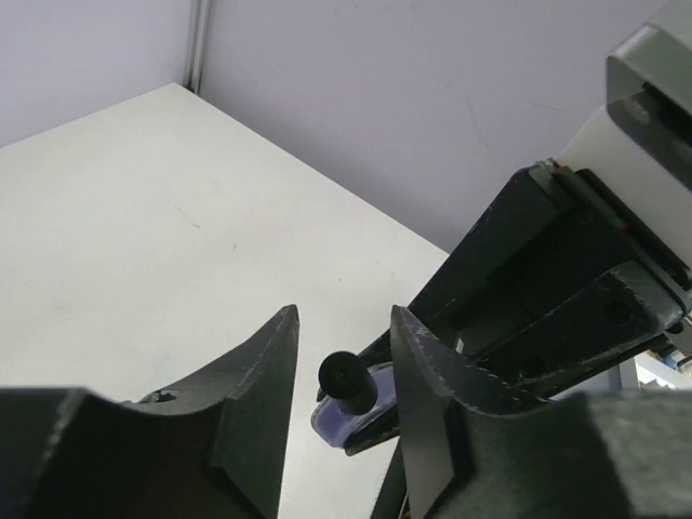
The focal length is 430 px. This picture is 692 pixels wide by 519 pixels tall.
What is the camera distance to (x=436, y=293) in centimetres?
17.1

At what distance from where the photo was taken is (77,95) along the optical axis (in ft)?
2.209

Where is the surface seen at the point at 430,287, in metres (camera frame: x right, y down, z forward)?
(0.034, 0.008, 0.174)

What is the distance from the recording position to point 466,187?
2.624 feet

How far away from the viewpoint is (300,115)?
0.850 metres

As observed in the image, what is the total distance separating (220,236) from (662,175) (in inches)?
23.75

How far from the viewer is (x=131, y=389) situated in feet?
1.554

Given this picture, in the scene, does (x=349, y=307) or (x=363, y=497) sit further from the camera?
(x=349, y=307)

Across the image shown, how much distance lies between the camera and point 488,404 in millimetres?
68

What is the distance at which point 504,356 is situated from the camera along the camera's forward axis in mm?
153

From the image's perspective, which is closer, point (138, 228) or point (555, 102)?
point (138, 228)

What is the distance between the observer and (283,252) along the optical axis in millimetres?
682

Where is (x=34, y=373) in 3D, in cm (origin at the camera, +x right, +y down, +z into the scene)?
(-33.4, 11.4, 44.7)

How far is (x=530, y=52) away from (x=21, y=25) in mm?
702

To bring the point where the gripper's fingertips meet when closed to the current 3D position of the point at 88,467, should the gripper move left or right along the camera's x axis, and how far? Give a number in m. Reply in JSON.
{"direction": "left", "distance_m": 0.020}

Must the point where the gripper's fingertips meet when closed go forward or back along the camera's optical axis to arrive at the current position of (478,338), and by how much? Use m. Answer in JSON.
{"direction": "forward", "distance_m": 0.026}

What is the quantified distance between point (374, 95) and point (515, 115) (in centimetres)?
24.7

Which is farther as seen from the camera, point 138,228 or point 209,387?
point 138,228

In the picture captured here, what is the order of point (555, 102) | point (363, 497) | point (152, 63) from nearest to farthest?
point (363, 497) → point (555, 102) → point (152, 63)

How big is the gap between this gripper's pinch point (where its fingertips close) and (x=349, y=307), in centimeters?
51.5

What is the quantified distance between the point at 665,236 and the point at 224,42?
0.883m

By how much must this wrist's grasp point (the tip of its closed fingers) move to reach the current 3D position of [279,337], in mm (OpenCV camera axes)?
(-16, 2, -39)

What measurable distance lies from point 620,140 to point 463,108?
2.093 ft

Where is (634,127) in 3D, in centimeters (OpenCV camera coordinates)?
(8.8, -4.3, 12.8)

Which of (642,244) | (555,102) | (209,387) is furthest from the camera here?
(555,102)

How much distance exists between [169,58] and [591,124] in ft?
2.846

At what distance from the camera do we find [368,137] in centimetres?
82.2
